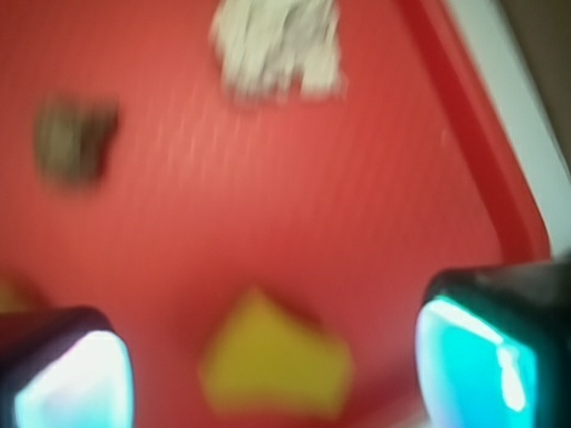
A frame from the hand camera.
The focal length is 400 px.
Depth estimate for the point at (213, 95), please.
7.4 inches
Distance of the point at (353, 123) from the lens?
7.8 inches
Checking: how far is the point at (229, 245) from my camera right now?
7.6 inches
